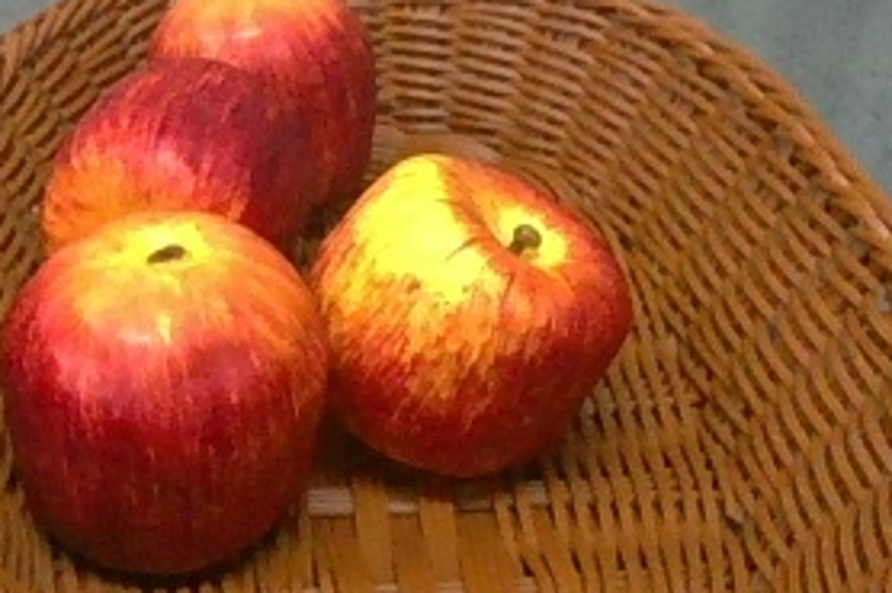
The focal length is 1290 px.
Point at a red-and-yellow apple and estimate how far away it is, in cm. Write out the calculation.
Pixel: (165, 344)
Edges: (163, 213), (163, 572)
Size in the image = 572 - 213 = 359 px
Real size ~ 7.1 cm
Depth = focal length * real size / size in the image = 1290 * 7.1 / 359 = 25.5 cm
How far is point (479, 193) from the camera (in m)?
0.279
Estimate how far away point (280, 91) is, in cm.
33.0
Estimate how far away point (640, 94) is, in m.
0.388
